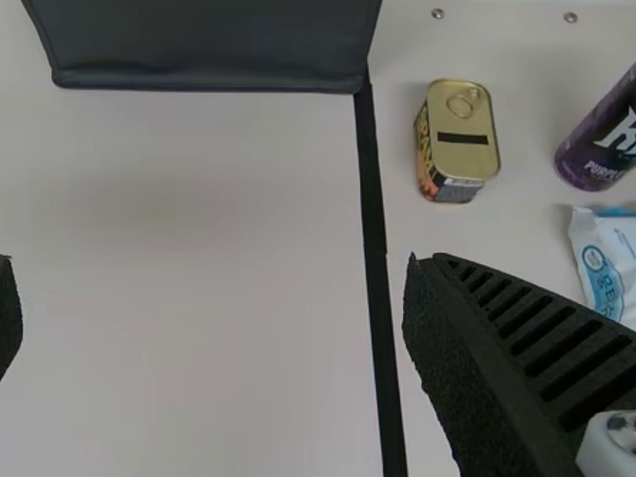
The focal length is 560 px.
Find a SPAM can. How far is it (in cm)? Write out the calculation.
Position in the image: (453, 127)
Opposite edges: (454, 80), (459, 201)
Apparent span = √((459 − 454)² + (201 − 80)²) = 121 px
Real span ≈ 10.7 cm
Distance = focal length × real span ÷ apparent span = 560 × 10.7 ÷ 121 = 49.5 cm
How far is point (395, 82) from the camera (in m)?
0.55
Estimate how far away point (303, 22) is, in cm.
46.6
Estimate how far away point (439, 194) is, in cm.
47.6
